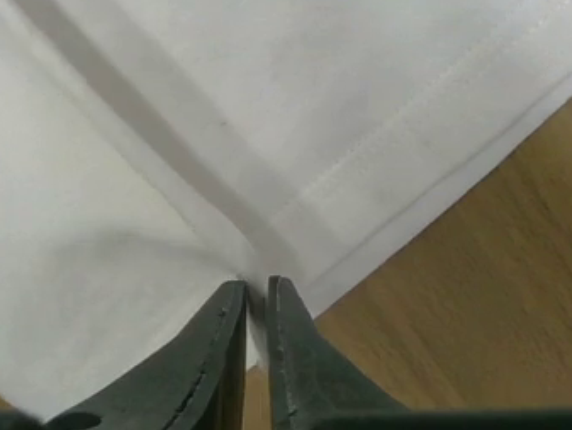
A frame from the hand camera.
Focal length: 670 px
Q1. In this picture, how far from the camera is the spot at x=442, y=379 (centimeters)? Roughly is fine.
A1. 20

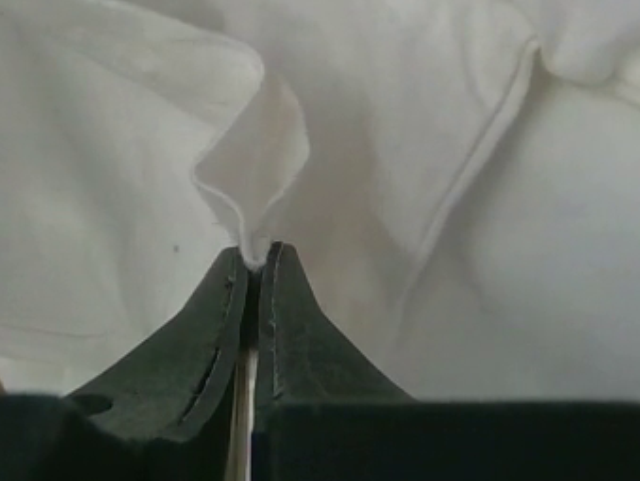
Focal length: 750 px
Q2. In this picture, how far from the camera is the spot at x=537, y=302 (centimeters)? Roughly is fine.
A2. 17

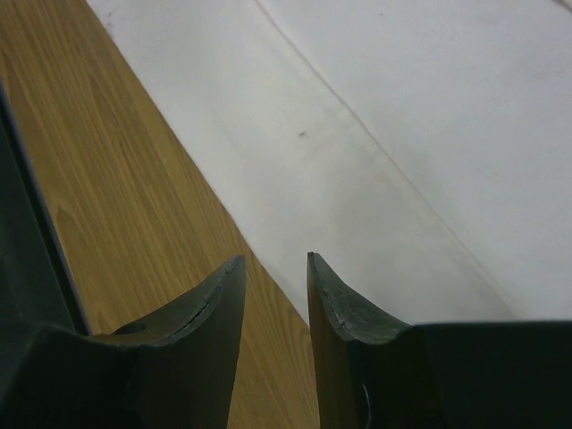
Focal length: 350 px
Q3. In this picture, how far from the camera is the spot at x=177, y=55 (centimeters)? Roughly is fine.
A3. 28

